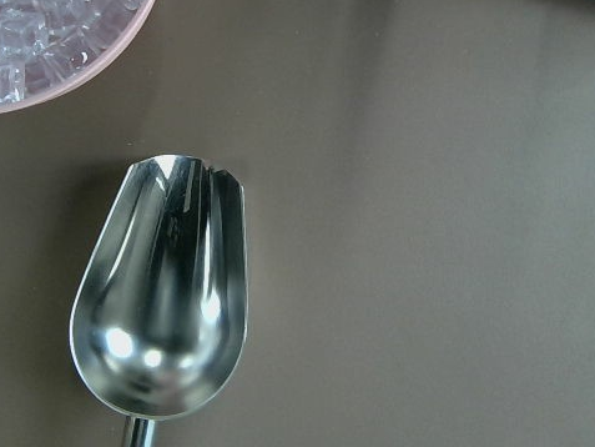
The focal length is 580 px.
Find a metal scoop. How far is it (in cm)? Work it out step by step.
Position in the image: (159, 310)
Endpoints: (158, 156), (158, 420)
Apparent span = 420 - 156 = 264 px
Real span ≈ 14.7 cm
Distance from the camera = focal length · real span / apparent span = 580 · 14.7 / 264 = 32.3 cm
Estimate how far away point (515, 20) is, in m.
0.370
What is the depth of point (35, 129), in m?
0.366
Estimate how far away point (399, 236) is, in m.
0.363
